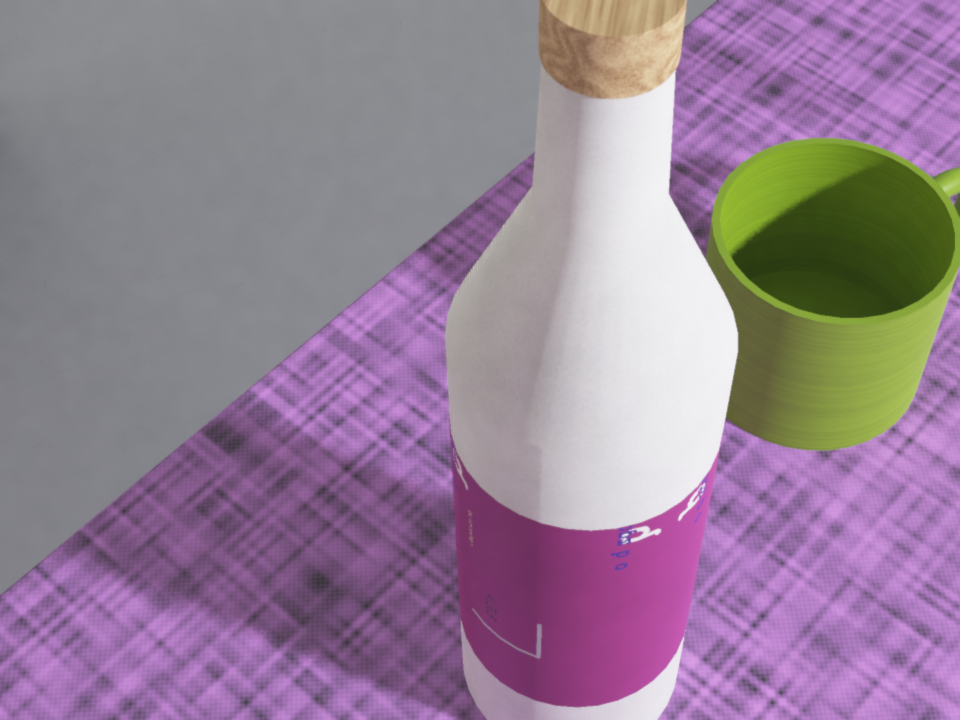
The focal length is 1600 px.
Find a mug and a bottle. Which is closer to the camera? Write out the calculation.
Mug: pixel (832, 262), depth: about 65.7 cm
Bottle: pixel (587, 391), depth: about 38.6 cm
Depths: 38.6 < 65.7
Answer: bottle
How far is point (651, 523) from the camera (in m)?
0.428
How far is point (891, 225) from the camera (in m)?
0.623
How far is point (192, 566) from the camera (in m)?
0.590
